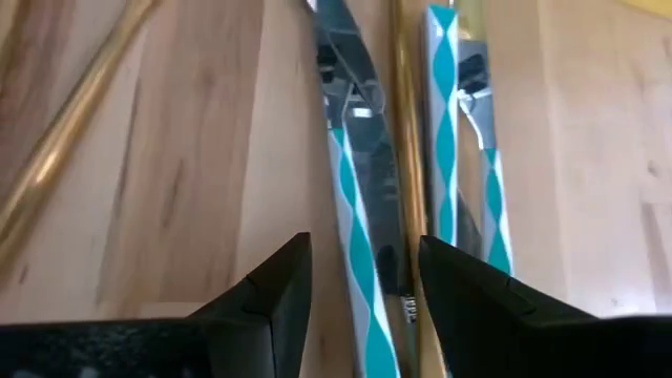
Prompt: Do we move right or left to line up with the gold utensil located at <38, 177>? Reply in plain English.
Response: To reach the gold utensil located at <38, 177>, the hand has to go left.

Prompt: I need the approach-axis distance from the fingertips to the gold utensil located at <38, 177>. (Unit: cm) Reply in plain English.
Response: Measured along the approach axis, the fingertips are short of the gold utensil located at <38, 177> by 1.2cm.

